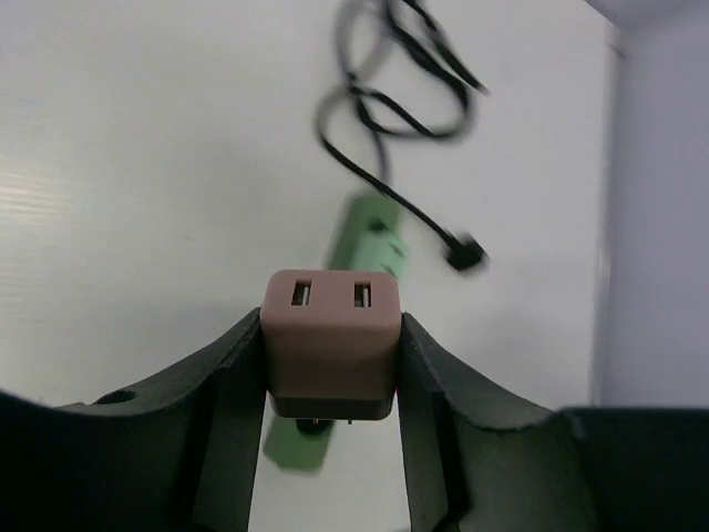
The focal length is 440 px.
Query: the depth at the spot at pixel x=162, y=61?
Result: Approximately 0.313 meters.
Query: Determine whether the spot at pixel x=228, y=74 is located at a distance greater than 0.2 meters from the camera. Yes or no?
Result: yes
Query: How much more distant than the spot at pixel x=156, y=392 is the spot at pixel x=275, y=232?
Result: Roughly 0.288 meters farther from the camera.
Query: So how far away from us is the spot at pixel x=356, y=507 in this picture?
Result: Around 0.421 meters.
Query: I want to know how far the spot at pixel x=180, y=266 is from the camera.
Result: The spot at pixel x=180, y=266 sits about 0.326 meters away.
